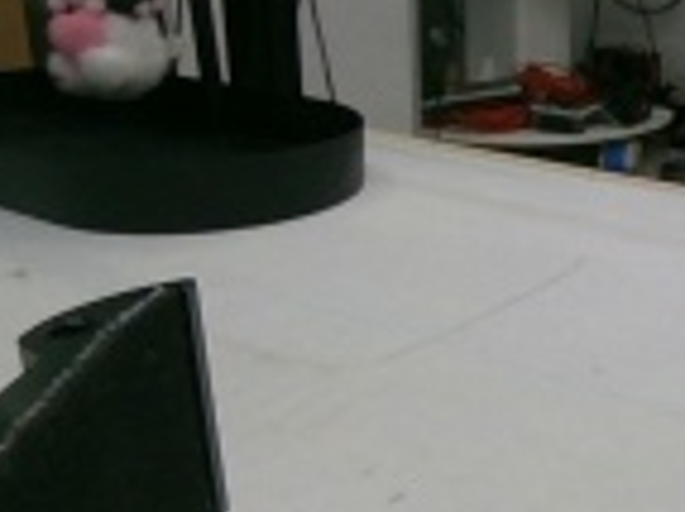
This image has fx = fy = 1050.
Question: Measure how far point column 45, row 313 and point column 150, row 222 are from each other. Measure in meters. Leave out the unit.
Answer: 0.089

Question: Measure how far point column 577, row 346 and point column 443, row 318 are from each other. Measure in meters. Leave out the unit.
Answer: 0.051

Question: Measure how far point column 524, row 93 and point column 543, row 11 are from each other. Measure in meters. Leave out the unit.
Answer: 0.268

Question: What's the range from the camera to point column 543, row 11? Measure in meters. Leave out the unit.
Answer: 3.149

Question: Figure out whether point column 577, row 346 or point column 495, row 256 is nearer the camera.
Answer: point column 577, row 346

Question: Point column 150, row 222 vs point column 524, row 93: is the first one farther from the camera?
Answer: no

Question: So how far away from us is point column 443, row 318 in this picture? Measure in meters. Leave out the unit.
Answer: 0.353

